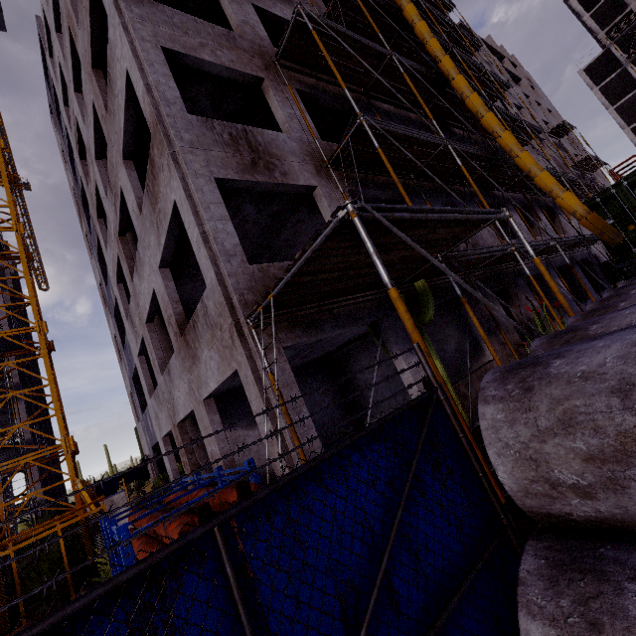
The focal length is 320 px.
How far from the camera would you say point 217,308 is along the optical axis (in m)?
6.27

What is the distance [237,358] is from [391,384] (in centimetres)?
938

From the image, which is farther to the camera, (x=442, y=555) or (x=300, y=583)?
(x=442, y=555)

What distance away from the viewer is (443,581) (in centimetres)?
204

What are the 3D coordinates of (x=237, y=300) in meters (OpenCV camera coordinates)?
(-1.50, -0.32, 5.88)

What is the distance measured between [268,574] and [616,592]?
1.80 m

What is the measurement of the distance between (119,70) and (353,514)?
11.3 metres

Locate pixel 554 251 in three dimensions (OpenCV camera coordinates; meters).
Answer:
(11.03, -3.09, 14.86)

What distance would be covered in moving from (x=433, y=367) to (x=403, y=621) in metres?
1.76

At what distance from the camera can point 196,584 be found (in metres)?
1.42

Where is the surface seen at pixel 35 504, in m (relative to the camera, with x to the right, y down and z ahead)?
(-17.86, 11.77, 20.09)

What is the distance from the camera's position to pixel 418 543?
2066 mm

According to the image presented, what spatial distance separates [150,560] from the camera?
4.34 ft

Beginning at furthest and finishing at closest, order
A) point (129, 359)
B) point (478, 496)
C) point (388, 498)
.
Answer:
point (129, 359), point (478, 496), point (388, 498)

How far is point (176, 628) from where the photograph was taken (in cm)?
133

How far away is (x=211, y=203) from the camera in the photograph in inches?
256

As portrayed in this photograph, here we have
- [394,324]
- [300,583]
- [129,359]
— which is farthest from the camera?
[129,359]

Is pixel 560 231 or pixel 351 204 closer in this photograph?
pixel 351 204

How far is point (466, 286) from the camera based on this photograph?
12.3 ft

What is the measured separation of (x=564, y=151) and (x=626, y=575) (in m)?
45.8

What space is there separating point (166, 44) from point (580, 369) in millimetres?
10642

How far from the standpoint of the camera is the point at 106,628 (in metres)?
1.23

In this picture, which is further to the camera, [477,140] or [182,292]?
[477,140]
